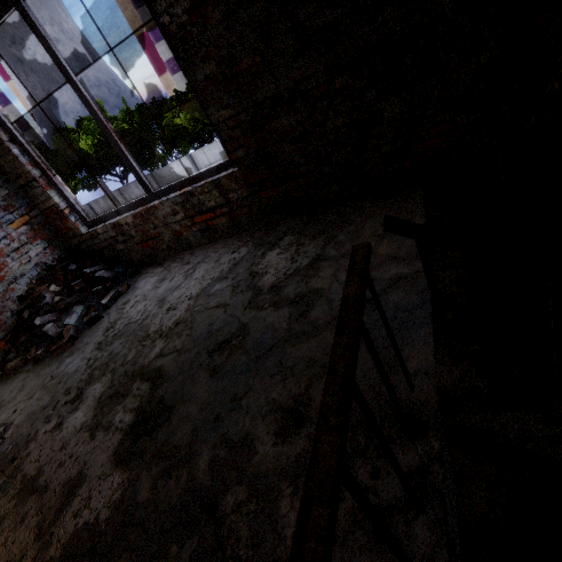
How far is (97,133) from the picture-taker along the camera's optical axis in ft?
89.0

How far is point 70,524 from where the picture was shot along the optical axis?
200 centimetres

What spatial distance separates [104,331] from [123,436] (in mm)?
1821

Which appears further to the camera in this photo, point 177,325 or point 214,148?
point 214,148

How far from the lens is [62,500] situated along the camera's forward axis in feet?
7.17

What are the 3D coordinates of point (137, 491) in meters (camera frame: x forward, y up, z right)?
(1.98, -1.16, -0.79)

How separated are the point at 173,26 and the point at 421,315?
315 cm

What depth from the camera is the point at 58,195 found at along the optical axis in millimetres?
4910

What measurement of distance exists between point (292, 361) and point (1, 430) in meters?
2.85

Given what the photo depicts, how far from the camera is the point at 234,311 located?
3.05 meters

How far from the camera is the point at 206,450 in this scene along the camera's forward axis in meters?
1.99

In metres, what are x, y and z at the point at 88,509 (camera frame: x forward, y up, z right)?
(2.03, -1.30, -1.09)

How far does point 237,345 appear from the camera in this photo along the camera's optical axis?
2.65 m

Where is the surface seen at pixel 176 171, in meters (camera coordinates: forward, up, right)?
(21.24, 6.22, -5.93)

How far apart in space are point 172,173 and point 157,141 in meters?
7.58

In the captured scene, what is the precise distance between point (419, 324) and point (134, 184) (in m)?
23.5

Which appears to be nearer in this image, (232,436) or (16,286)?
(232,436)

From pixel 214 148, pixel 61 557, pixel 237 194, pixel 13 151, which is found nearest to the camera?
pixel 61 557

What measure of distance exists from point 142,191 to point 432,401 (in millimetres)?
23770

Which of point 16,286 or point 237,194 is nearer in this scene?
point 237,194

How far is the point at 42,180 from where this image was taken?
188 inches

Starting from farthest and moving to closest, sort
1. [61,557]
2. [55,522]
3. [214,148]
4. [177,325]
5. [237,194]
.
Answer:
[214,148], [237,194], [177,325], [55,522], [61,557]

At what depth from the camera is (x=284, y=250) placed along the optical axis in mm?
3542
